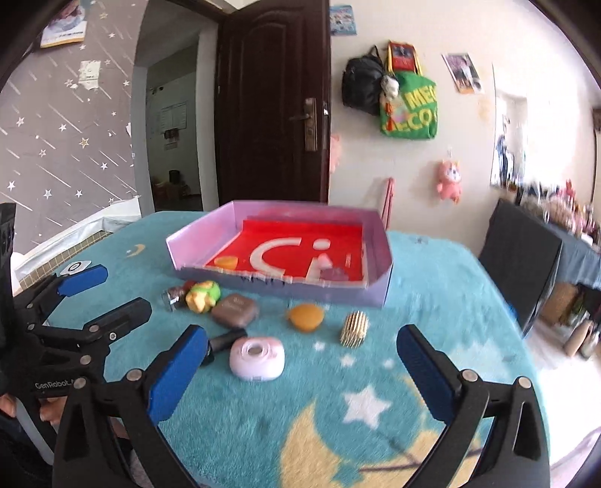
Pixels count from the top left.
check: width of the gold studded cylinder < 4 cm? yep
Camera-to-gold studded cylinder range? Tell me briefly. The gold studded cylinder sits 21.8 cm from the camera.
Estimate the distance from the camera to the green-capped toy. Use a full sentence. In this image, the depth of the green-capped toy is roughly 25.3 cm.
